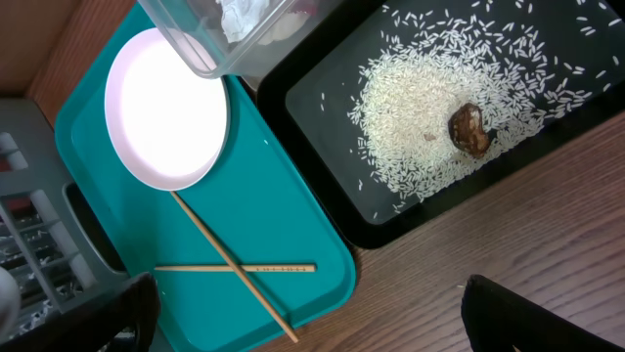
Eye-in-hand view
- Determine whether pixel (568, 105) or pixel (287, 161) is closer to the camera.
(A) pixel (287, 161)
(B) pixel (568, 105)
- B
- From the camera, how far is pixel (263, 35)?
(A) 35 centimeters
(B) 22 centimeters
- B
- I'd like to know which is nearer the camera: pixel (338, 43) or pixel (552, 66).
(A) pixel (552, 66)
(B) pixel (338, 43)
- A
